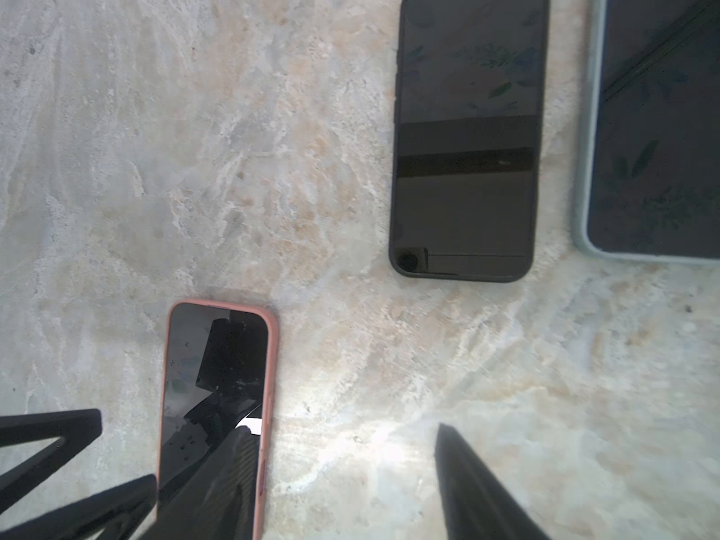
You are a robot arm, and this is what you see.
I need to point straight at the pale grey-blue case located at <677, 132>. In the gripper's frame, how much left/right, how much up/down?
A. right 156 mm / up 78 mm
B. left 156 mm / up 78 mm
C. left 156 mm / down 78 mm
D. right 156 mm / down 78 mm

A.

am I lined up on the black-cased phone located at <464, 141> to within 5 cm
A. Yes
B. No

B.

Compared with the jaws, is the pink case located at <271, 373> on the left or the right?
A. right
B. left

B.

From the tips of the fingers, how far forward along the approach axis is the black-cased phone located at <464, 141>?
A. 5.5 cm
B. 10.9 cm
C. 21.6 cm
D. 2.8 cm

B.

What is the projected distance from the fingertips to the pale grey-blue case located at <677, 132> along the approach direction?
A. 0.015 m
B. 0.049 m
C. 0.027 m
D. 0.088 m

D.

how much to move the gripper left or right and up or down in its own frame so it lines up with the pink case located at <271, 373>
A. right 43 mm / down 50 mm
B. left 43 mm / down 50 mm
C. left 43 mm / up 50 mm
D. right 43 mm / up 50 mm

B.

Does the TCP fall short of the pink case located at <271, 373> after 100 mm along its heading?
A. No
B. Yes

A.

